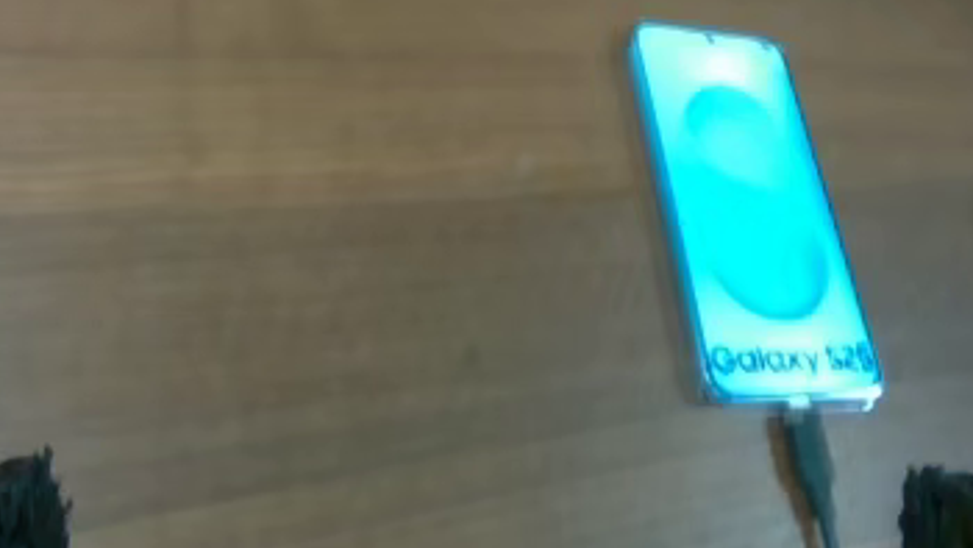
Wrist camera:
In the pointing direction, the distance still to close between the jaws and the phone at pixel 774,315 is 185 millimetres.
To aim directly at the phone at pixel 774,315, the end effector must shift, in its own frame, down.
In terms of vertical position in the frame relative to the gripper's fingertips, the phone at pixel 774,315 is further up.
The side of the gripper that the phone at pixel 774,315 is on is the right.
